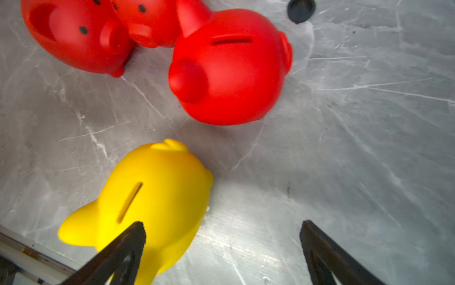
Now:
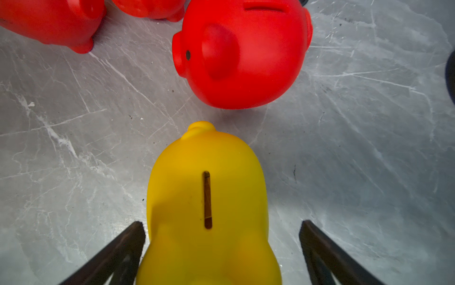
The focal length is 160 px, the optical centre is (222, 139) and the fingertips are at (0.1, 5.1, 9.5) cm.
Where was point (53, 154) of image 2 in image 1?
[93, 154]
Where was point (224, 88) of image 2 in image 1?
[203, 109]
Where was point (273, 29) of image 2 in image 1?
[239, 58]
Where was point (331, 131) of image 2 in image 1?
[334, 149]
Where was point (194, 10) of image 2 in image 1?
[177, 47]
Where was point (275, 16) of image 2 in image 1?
[241, 47]
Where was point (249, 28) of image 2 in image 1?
[214, 60]
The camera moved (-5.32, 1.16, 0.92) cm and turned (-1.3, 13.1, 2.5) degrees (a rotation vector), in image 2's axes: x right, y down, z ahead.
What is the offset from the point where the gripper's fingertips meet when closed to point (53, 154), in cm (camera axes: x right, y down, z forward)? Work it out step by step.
In image 1: (93, 154)
Lens distortion: small
Corrected for the turn = (93, 154) rotated by (1.3, -13.1, -2.5) degrees = (19, 162)
Parallax in x = 19 − 53 = -34 px
Pixels from centre = 19 − 222 = -203 px
Depth = (focal length × move right − pixels from centre × move ahead) ÷ parallax = (160 × (-5.32) − (-203) × 0.92) ÷ (-34) = (-851.2 − (-186.76)) ÷ (-34) = -664.44 ÷ (-34) = 19.5 cm
Right of the camera ≈ -20.7 cm
Down from the camera ≈ 1.7 cm
Offset = (right, down, depth) − fingertips = (-20.7, 1.7, 19.5) − (0.1, 5.1, 9.5) = (-20.8, -3.4, 10.0) cm
Between the fingers? no
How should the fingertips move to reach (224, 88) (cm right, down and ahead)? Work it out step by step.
In image 1: (203, 109)
Lens distortion: small
Corrected for the turn = (203, 109) rotated by (1.3, -13.1, -2.5) degrees = (162, 105)
Parallax in x = 162 − 224 = -62 px
Pixels from centre = 162 − 222 = -60 px
Depth = (focal length × move right − pixels from centre × move ahead) ÷ parallax = (160 × (-5.32) − (-60) × 0.92) ÷ (-62) = (-851.2 − (-55.2)) ÷ (-62) = -796 ÷ (-62) = 12.8 cm
Right of the camera ≈ 0.2 cm
Down from the camera ≈ -3.8 cm
Offset = (right, down, depth) − fingertips = (0.2, -3.8, 12.8) − (0.1, 5.1, 9.5) = (0.1, -8.9, 3.3) cm
Between the fingers? no
